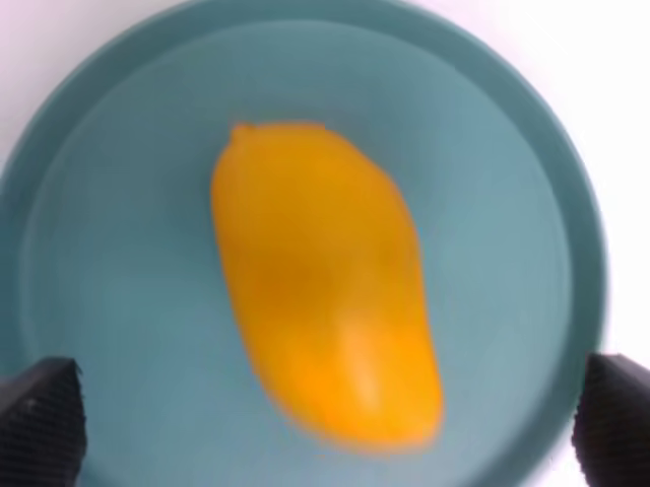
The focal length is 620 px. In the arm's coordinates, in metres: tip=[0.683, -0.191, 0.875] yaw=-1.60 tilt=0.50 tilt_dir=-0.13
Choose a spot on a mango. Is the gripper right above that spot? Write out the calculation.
Mango: at (323, 281)
Spot straight below the gripper: (315, 366)
Gap right in the image ≈ 0.002 m
Gap up in the image ≈ 0.025 m
Image right, in the arm's axes = (cos(yaw), sin(yaw)) = (cos(-1.60), sin(-1.60)) = (-0.029, -1.000)
Image up, in the arm's axes = (-sin(yaw), cos(yaw)) = (1.000, -0.029)
Move = gap right · image right + gap up · image up = 0.002 · (-0.029, -1.000) + 0.025 · (1.000, -0.029) = (0.025, -0.003) m
New position = tip + move = (0.683, -0.191) + (0.025, -0.003) = (0.708, -0.194) m
Distance to move = √(0.025² + (-0.003)²) = 0.025 m
Lined up (within 0.02 m)? 0.025 ≥ 0.02, so no
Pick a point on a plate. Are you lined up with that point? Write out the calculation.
Plate: at (508, 203)
Spot straight below the gripper: (315, 366)
Gap right in the image ≈ 0.080 m
Gap up in the image ≈ 0.058 m
Image right, in the arm's axes = (cos(yaw), sin(yaw)) = (cos(-1.60), sin(-1.60)) = (-0.029, -1.000)
Image up, in the arm's axes = (-sin(yaw), cos(yaw)) = (1.000, -0.029)
Move = gap right · image right + gap up · image up = 0.080 · (-0.029, -1.000) + 0.058 · (1.000, -0.029) = (0.056, -0.082) m
New position = tip + move = (0.683, -0.191) + (0.056, -0.082) = (0.739, -0.273) m
Distance to move = √(0.056² + (-0.082)²) = 0.099 m
Lined up (within 0.02 m)? 0.099 ≥ 0.02, so no
